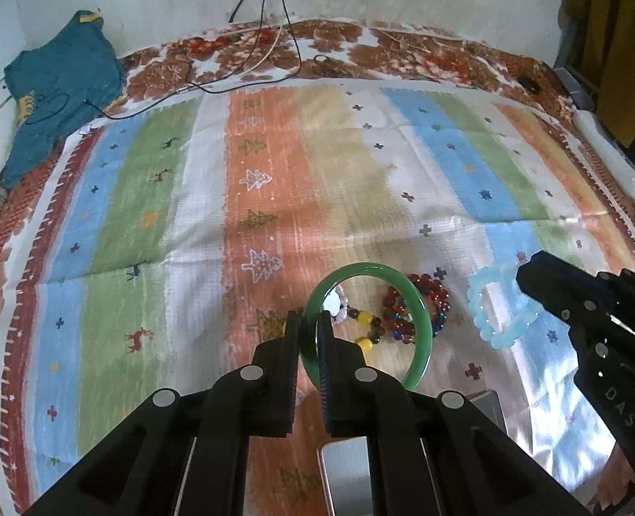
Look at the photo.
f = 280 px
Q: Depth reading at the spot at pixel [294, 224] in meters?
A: 0.31 m
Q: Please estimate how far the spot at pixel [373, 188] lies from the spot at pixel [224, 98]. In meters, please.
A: 0.35 m
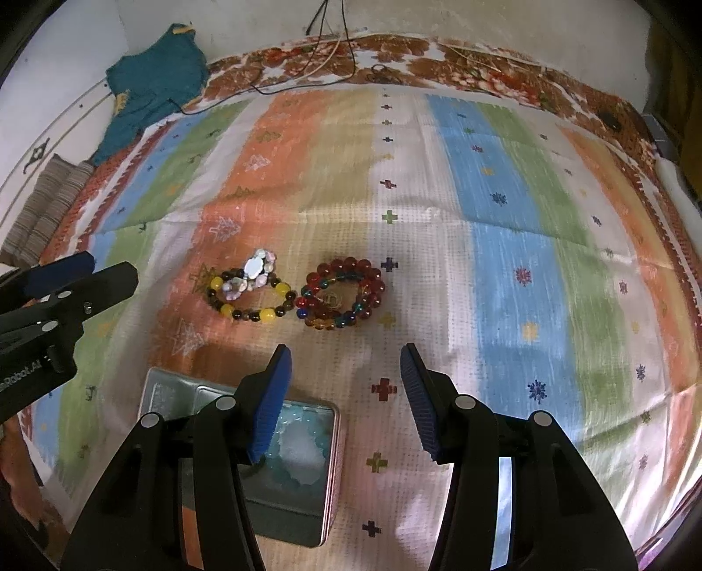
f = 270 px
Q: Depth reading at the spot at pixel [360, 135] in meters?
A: 0.36 m
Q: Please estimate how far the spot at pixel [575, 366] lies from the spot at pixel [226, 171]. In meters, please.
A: 0.50 m
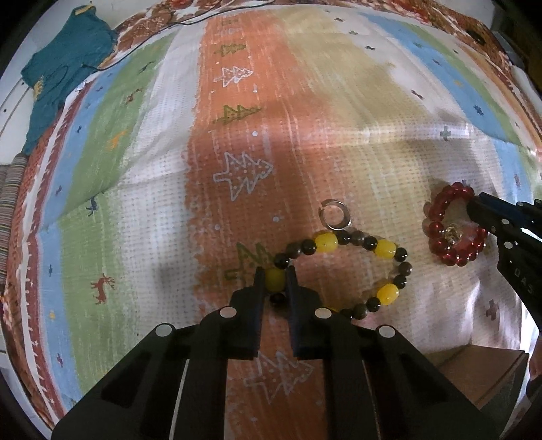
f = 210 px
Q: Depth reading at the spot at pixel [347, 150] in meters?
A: 0.14 m
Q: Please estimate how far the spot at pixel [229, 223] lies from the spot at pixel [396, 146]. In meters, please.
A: 0.14 m
